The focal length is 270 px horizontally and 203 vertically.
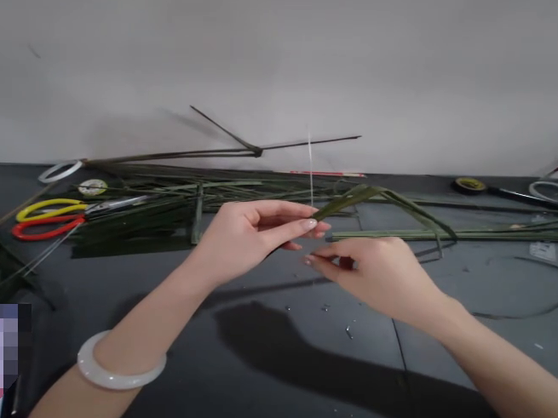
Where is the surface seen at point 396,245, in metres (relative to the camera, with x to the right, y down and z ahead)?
(0.090, 0.037, 0.207)

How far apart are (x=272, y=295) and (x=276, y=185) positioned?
27.8cm

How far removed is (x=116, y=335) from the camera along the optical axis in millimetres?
183

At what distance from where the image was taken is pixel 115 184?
0.518 meters

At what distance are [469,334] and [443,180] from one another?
511 millimetres

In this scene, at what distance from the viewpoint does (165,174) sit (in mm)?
551

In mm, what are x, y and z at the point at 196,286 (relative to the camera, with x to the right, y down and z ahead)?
(-60, 75, 186)

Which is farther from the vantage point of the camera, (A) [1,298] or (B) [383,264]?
(A) [1,298]

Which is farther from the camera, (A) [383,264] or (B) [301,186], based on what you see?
(B) [301,186]

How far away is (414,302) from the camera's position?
0.623 ft

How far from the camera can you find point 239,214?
20.8cm

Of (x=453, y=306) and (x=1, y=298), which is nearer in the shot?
(x=453, y=306)

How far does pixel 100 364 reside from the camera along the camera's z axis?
177 millimetres

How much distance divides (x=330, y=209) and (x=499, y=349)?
0.189 metres

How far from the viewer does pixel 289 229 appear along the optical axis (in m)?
0.214

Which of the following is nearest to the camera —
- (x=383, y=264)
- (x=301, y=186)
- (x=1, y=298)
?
(x=383, y=264)

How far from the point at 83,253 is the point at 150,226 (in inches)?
4.47

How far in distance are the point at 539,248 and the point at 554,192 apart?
240 mm

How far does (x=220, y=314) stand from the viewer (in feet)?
1.057

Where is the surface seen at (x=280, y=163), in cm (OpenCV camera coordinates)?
(0.2, -12.0, 57.7)

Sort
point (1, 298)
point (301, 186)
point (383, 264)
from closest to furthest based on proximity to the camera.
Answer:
1. point (383, 264)
2. point (1, 298)
3. point (301, 186)

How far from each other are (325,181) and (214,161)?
23.1cm

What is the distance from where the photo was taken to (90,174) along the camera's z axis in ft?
1.822
